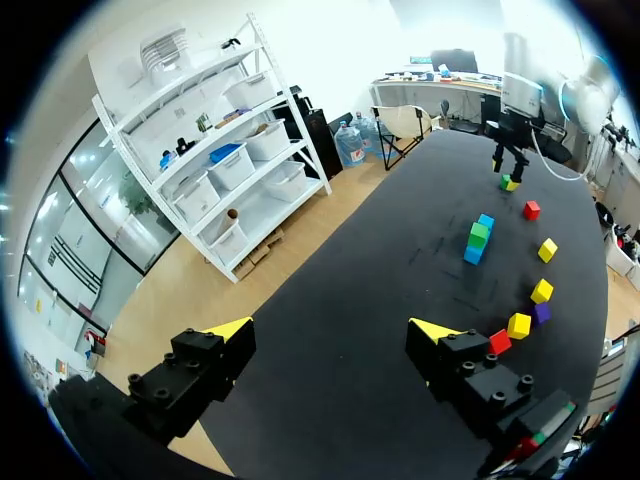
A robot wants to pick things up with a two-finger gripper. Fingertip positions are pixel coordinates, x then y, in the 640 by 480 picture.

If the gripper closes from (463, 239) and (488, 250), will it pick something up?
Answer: Yes

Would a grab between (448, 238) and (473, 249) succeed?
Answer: No

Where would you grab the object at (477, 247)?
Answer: [[462, 239], [488, 249]]

